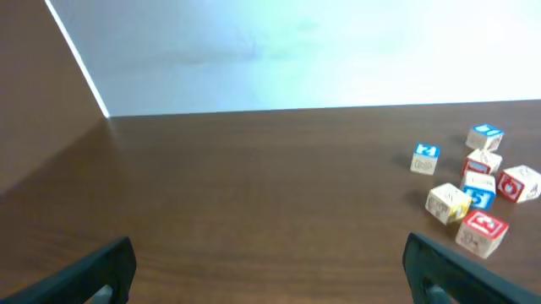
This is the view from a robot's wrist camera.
- How far is it from the fingertips to the red-lettered block at <483, 229> (millimetres)? Roughly is fine.
- 279 mm
